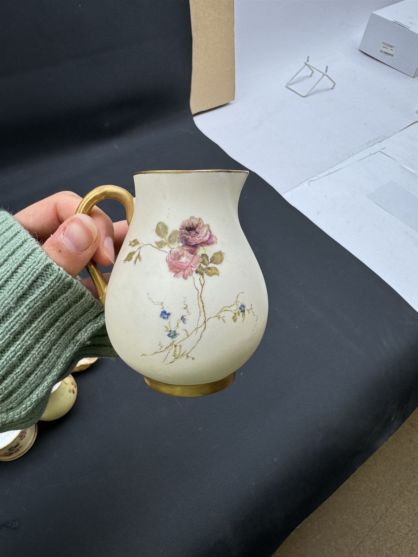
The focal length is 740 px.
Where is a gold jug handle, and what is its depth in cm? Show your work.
Pixel: (87, 209)
Edge pixels: (101, 302), (110, 185)
Size in the image = √((110 − 101)² + (302 − 185)²) = 117 px
True size ≈ 6.0 cm
Distance from the camera = focal length × true size / size in the image = 740 × 6.0 / 117 = 37.9 cm
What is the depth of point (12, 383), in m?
0.385
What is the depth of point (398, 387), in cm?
53.8
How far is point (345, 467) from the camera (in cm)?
51.2
